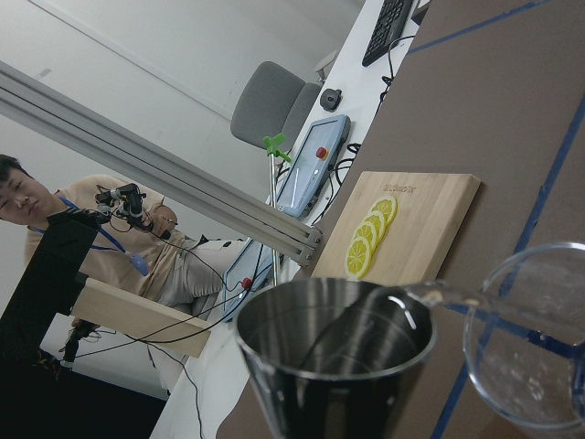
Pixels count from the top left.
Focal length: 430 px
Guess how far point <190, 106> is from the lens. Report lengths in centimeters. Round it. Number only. 252
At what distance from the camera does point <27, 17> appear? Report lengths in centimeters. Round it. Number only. 218
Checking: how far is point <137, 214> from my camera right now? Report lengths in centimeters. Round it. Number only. 127
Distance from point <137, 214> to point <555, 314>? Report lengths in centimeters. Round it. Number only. 123
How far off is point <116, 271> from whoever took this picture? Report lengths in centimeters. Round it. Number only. 164
